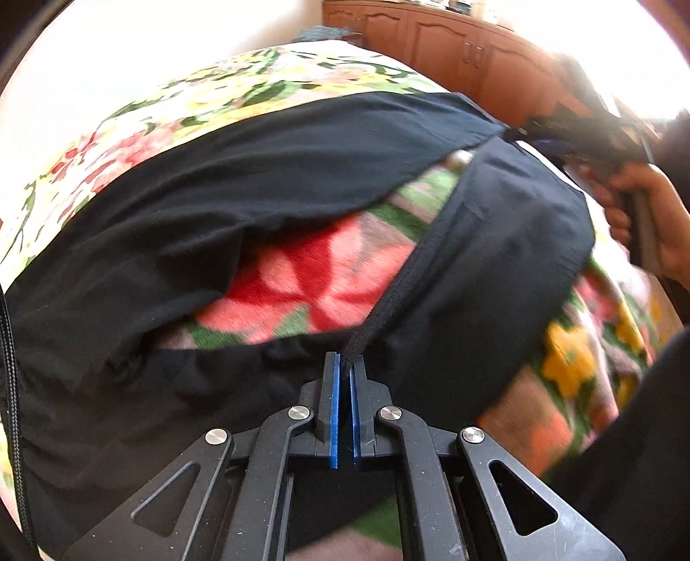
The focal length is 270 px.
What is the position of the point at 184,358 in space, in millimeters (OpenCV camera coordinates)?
(-141, 57, 206)

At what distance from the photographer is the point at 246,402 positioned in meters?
0.184

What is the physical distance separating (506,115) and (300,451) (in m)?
1.259

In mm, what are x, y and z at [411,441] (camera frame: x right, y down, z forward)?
(19, 40, 65)

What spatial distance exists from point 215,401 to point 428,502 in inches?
7.50

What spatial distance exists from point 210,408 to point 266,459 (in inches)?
6.32

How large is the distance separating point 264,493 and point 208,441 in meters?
0.025

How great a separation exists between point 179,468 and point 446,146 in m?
0.424

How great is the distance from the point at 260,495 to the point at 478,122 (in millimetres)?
565

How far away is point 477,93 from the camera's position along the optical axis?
2.670 ft

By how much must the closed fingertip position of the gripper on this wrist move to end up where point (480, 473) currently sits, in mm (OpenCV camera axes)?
(36, 11, -79)

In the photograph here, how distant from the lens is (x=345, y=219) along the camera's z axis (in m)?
0.271

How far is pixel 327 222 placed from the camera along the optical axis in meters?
0.267

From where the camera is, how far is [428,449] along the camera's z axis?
6.2cm

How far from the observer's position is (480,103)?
0.836 metres

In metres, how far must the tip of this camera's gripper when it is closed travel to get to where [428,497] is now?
0.088

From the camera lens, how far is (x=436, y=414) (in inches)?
6.73

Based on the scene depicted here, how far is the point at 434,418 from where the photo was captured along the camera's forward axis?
0.559 feet

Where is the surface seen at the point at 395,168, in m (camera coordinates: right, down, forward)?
(0.064, -0.153, 0.299)

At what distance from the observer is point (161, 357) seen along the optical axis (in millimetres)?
205
